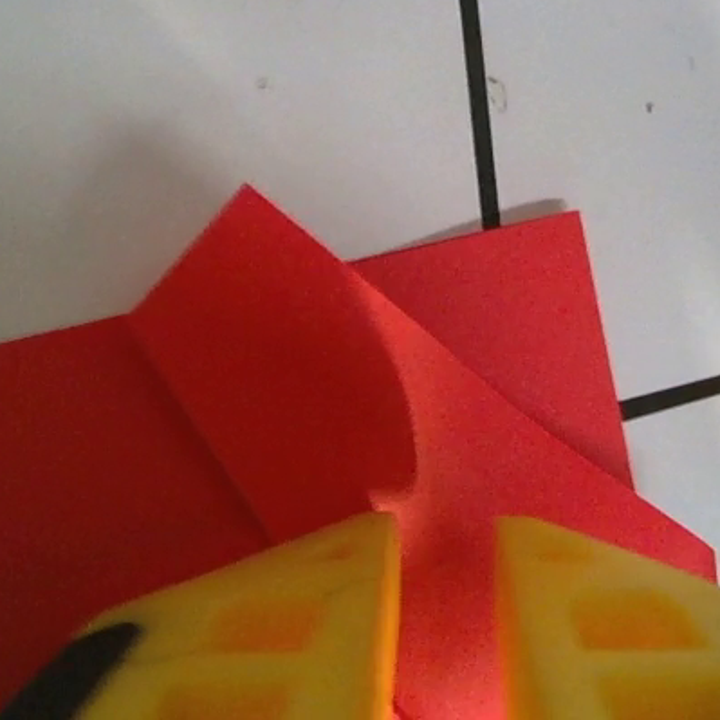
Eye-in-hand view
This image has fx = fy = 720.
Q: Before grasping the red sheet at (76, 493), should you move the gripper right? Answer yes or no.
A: No
